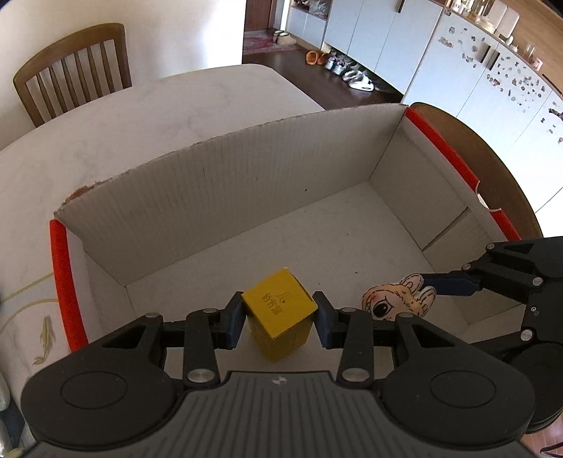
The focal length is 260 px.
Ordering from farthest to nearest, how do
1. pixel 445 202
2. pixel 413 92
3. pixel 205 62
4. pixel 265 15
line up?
1. pixel 265 15
2. pixel 413 92
3. pixel 205 62
4. pixel 445 202

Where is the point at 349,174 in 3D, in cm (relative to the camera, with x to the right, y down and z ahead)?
(6.7, -5.8, 24.1)

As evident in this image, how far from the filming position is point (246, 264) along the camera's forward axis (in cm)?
21.3

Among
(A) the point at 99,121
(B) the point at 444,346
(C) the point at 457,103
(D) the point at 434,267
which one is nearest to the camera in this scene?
(B) the point at 444,346

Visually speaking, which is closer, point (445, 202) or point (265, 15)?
point (445, 202)

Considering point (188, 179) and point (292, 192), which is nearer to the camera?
point (188, 179)

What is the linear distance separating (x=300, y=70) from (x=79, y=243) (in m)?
2.249

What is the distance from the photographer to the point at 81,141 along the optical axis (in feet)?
0.860

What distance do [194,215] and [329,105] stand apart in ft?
5.760

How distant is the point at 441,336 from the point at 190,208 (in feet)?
0.525

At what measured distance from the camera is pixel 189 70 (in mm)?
942

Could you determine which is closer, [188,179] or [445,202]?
[188,179]

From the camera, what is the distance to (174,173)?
0.142 m

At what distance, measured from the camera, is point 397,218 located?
0.250m

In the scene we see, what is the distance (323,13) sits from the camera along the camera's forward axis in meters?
1.680

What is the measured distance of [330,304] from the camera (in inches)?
4.64

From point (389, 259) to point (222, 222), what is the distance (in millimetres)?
152

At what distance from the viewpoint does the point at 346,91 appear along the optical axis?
1.788m

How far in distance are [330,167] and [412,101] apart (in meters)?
1.774

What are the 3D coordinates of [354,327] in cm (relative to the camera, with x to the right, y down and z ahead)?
(2.6, 3.2, 8.6)

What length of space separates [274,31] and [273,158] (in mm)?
2843

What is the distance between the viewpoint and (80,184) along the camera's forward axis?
0.232 meters

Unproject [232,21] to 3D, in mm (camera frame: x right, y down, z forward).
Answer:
(-202, -902, 827)
